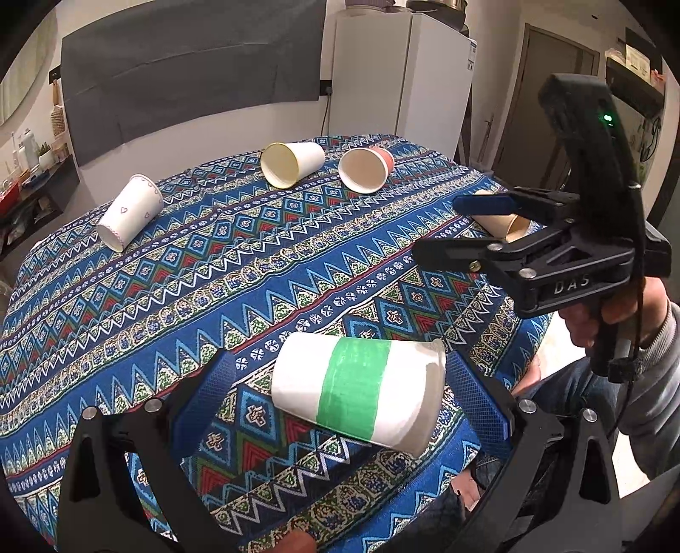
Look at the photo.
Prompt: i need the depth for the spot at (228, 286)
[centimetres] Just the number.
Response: 23.3

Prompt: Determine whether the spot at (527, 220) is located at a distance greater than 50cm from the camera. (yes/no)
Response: no

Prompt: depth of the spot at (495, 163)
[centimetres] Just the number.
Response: 248.2

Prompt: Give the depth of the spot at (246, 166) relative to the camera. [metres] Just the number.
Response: 0.440

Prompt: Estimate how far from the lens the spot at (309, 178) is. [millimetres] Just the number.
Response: 407

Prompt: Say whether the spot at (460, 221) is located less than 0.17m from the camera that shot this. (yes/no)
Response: no

